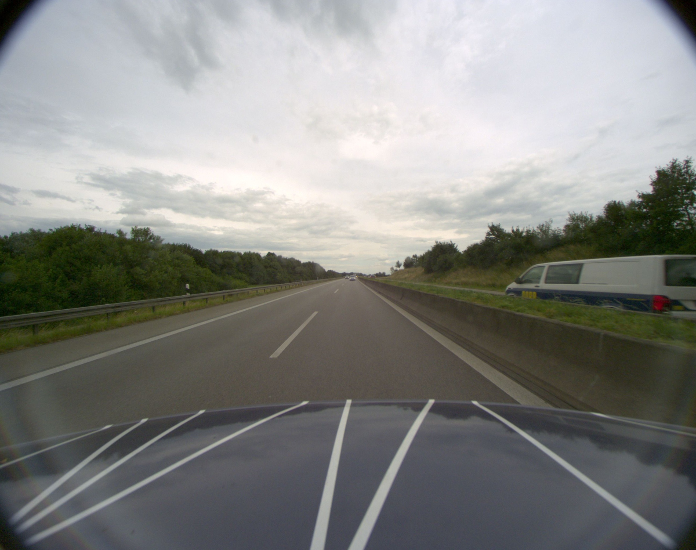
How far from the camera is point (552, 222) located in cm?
3477

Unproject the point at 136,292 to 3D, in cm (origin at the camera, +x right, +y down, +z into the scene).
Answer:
(-2590, 180, 2978)

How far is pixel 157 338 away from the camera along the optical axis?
7.15 meters

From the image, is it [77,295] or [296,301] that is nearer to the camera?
[296,301]

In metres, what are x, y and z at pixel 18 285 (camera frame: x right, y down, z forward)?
(-23.56, 0.59, 17.39)

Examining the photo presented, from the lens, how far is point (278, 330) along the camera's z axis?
25.3 feet

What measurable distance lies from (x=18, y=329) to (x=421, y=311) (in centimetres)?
1126

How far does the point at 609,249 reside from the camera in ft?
75.1

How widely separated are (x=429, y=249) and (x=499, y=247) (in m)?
43.5

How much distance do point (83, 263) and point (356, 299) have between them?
33025mm

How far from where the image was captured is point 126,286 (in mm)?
30146

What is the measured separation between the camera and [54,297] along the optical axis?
19185 millimetres

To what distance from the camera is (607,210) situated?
2334 centimetres

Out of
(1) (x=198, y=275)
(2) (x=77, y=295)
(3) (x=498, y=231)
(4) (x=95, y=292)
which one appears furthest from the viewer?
(1) (x=198, y=275)

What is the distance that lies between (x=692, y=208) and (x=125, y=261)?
55.5m

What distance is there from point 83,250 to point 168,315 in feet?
96.6

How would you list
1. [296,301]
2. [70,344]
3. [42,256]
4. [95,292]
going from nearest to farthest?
[70,344] < [296,301] < [95,292] < [42,256]

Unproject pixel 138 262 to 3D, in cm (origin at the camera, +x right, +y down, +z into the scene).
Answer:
(-2881, -206, 3348)

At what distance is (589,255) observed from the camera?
2440cm

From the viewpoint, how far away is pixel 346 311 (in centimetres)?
1131

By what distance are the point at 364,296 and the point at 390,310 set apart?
749 centimetres

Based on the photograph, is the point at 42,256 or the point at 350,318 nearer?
the point at 350,318

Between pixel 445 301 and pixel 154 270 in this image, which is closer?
pixel 445 301
